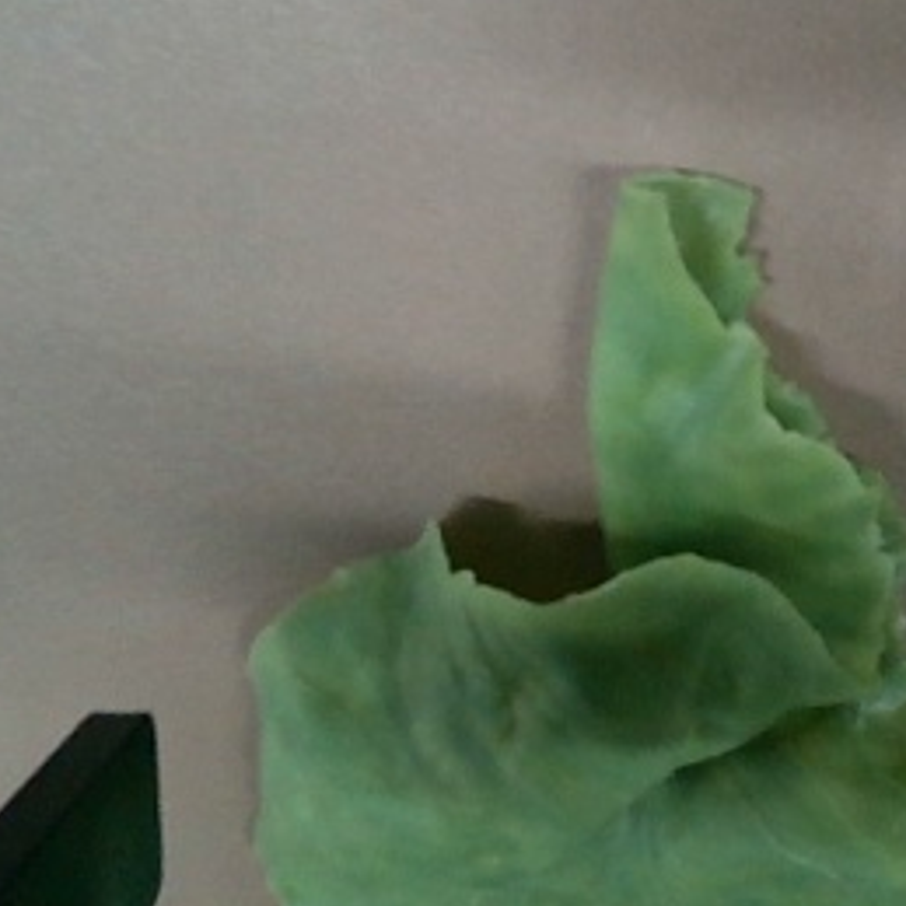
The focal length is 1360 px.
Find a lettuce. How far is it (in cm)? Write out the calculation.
Pixel: (606, 830)
Edges: (256, 647), (899, 633)
Size in pixels = sqrt((899 - 256)^2 + (647 - 633)^2) = 643 px
Physical size: about 8.8 cm
Depth = focal length * physical size / size in pixels = 1360 * 8.8 / 643 = 18.6 cm
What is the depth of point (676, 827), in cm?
18.3
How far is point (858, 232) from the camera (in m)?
0.170
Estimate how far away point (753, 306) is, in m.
0.172
